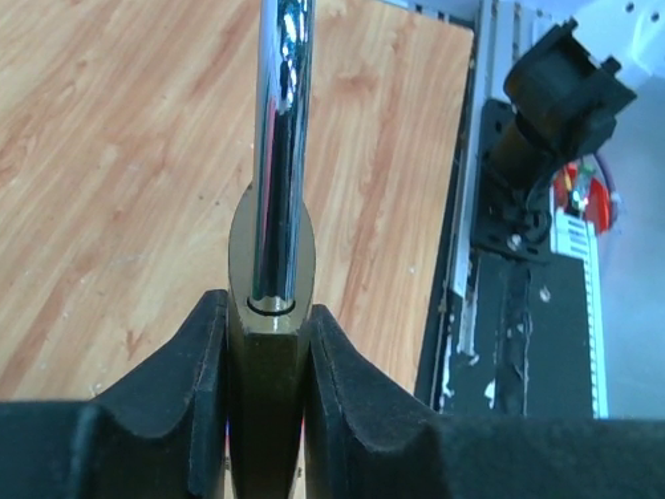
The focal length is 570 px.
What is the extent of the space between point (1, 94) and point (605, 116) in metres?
0.502

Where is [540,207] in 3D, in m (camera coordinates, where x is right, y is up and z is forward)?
(0.189, 0.039, 0.547)

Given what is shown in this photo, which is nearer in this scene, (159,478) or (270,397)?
(159,478)

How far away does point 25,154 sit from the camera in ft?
1.481

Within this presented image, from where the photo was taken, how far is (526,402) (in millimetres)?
441

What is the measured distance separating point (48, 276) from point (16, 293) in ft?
0.081

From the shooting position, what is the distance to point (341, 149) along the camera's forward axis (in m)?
0.542

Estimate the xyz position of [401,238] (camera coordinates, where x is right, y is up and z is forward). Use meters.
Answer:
(0.057, 0.010, 0.502)

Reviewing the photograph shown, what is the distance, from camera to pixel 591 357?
1.571 feet

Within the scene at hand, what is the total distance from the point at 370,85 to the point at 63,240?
34.8cm

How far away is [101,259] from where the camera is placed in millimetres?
419

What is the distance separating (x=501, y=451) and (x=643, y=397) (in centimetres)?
50.6

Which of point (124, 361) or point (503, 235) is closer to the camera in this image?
point (124, 361)

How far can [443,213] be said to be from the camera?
53.6 cm

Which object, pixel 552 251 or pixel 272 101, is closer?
pixel 272 101

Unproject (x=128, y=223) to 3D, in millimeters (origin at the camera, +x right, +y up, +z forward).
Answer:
(-163, 20, 441)

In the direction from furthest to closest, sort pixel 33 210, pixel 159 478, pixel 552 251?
pixel 552 251 → pixel 33 210 → pixel 159 478

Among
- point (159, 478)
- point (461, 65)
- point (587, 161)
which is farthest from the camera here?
point (461, 65)

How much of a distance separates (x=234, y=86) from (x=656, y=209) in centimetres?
43.6

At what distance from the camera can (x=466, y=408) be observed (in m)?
0.431

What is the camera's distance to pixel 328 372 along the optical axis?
9.4cm

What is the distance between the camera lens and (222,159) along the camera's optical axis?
500 millimetres

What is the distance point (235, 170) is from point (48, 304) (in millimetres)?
192
